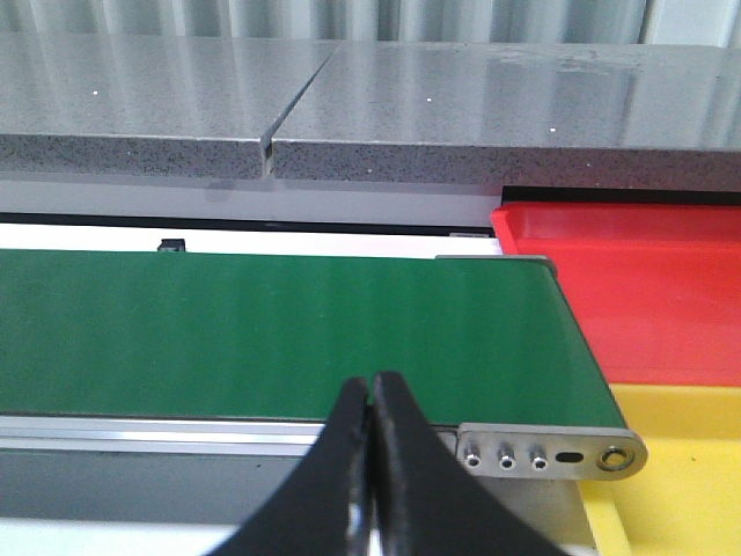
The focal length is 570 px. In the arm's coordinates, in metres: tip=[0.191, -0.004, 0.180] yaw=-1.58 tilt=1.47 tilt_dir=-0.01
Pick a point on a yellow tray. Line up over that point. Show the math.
Yellow tray: pixel (677, 509)
Spot straight below the gripper: below the picture
Offset right in the picture ≈ 0.157 m
Offset up in the picture ≈ 0.117 m
Picture right, in the arm's axes = (cos(yaw), sin(yaw)) = (cos(-1.58), sin(-1.58)) = (-0.009, -1.000)
Picture up, in the arm's axes = (-sin(yaw), cos(yaw)) = (1.000, -0.009)
Move = offset right × picture right + offset up × picture up = 0.157 × (-0.009, -1.000) + 0.117 × (1.000, -0.009) = (0.116, -0.158) m
Target = tip + move = (0.191, -0.004) + (0.116, -0.158) = (0.307, -0.162) m
Length of the move = √(0.116² + (-0.158)²) = 0.196 m
Lined up before the move (within 0.02 m)? 0.196 ≥ 0.02, so no
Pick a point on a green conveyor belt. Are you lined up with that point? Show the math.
Green conveyor belt: pixel (158, 335)
Spot straight below the gripper: below the picture
Offset right in the picture ≈ -0.115 m
Offset up in the picture ≈ 0.167 m
Picture right, in the arm's axes = (cos(yaw), sin(yaw)) = (cos(-1.58), sin(-1.58)) = (-0.009, -1.000)
Picture up, in the arm's axes = (-sin(yaw), cos(yaw)) = (1.000, -0.009)
Move = offset right × picture right + offset up × picture up = -0.115 × (-0.009, -1.000) + 0.167 × (1.000, -0.009) = (0.168, 0.113) m
Target = tip + move = (0.191, -0.004) + (0.168, 0.113) = (0.359, 0.109) m
Length of the move = √(0.168² + 0.113²) = 0.202 m
Lined up (within 0.02 m)? 0.202 ≥ 0.02, so no
